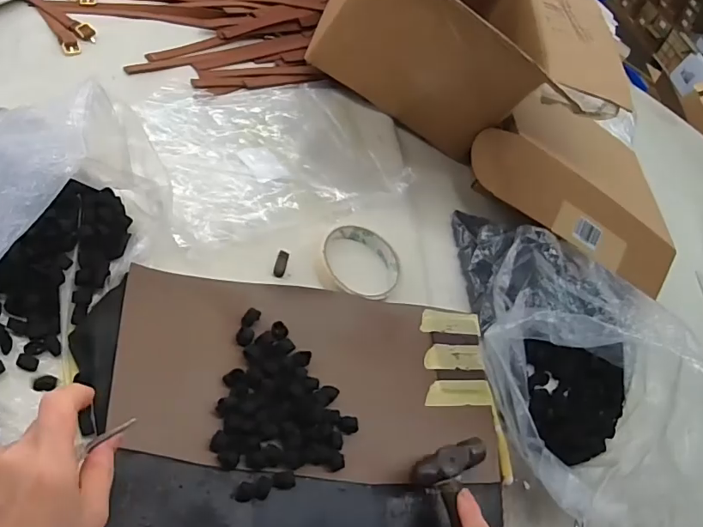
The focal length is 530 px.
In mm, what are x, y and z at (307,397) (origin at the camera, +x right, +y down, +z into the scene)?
(-31, 103, 400)

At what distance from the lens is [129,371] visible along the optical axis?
0.35 m

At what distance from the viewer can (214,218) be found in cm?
46.7

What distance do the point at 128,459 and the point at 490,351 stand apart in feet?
1.04

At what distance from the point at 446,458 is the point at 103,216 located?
0.35m

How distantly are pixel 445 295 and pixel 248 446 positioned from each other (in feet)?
0.94

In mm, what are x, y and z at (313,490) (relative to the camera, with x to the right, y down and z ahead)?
(-20, 168, 372)

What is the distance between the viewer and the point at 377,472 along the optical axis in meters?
0.40

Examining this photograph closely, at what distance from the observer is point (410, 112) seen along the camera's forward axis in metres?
0.67

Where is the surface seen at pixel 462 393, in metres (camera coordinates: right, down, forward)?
(0.110, 0.119, 0.484)

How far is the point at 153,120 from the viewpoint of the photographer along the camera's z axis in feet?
1.71

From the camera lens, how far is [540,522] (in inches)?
19.21

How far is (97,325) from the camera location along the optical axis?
361mm

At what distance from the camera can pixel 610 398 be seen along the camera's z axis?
2.023 ft

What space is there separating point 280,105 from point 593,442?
1.799 ft

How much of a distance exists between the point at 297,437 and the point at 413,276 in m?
0.23

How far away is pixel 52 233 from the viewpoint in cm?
37.9

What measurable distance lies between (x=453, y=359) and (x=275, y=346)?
181 mm
